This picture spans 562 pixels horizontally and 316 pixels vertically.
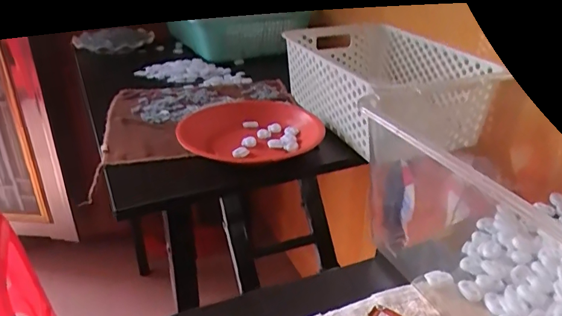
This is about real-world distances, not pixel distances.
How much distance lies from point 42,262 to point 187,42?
100.4cm

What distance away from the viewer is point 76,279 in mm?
1684

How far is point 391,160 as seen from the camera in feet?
2.078

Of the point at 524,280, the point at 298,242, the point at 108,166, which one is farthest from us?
the point at 298,242

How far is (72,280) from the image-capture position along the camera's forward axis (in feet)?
5.548

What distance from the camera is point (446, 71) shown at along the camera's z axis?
0.722 m

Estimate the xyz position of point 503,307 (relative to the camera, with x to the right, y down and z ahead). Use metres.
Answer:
(0.178, 0.120, 0.373)

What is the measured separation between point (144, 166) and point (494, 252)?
443 millimetres

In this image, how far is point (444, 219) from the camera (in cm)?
67.2

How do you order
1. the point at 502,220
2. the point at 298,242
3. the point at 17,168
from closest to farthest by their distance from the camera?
the point at 502,220 → the point at 298,242 → the point at 17,168

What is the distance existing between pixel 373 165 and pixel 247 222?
0.775 feet

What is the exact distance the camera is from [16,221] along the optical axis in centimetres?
154.0

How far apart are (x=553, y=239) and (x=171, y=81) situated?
0.788 metres

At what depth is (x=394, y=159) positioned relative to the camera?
24.95 inches

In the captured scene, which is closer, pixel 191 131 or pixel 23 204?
pixel 191 131

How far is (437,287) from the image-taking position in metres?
0.399

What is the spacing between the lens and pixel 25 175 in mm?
1446

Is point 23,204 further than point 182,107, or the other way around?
point 23,204

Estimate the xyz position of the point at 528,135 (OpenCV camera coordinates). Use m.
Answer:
(0.318, -0.028, 0.598)

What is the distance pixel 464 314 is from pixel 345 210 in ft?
1.780

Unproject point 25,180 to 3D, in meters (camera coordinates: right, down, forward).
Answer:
(-0.797, 0.069, 1.453)

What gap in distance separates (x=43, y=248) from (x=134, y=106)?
1.060 metres
